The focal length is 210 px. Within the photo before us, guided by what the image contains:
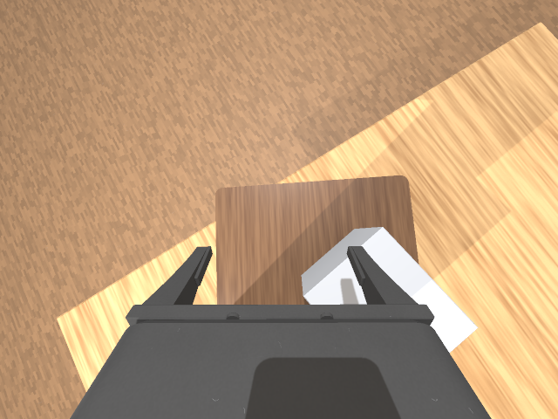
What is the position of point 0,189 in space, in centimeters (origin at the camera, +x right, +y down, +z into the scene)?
(-154.3, -10.9, 118.1)

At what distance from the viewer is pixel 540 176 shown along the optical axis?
23.8 centimetres

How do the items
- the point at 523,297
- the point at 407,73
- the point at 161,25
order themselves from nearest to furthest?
the point at 523,297 → the point at 407,73 → the point at 161,25

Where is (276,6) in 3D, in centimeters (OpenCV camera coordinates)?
(-1.2, -110.1, 115.8)

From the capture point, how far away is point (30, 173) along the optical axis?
46.30 inches

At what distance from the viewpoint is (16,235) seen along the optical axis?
1142mm

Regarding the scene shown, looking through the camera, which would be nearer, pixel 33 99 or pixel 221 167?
pixel 221 167

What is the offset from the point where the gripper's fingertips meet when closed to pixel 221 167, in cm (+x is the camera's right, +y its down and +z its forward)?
(-29.1, -23.9, 95.8)

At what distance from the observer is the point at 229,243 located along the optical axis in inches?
10.23

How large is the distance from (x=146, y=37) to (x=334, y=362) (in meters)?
1.71

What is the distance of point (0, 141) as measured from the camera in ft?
3.99

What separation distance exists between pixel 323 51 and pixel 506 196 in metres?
1.18

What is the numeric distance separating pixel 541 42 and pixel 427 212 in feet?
0.81

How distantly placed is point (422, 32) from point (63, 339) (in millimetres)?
2354

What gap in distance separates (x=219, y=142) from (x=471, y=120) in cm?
103.1

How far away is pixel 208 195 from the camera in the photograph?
1.07m

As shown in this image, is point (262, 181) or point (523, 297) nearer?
point (523, 297)

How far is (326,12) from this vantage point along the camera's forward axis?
1.13 meters

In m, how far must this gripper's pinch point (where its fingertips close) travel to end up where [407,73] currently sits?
1.32

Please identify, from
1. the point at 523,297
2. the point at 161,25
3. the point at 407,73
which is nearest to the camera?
the point at 523,297

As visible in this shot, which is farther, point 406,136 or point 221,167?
point 221,167

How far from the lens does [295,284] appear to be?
9.76 inches

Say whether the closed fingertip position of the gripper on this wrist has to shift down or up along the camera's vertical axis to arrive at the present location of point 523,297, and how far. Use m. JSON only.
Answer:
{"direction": "down", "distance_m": 0.069}

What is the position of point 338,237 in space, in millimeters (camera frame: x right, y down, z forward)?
(70, 33, 249)

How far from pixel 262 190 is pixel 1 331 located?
1748mm

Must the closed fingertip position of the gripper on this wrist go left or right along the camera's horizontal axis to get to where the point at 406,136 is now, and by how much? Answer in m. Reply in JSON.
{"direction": "right", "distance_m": 0.153}

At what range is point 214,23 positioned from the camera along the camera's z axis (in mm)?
1180
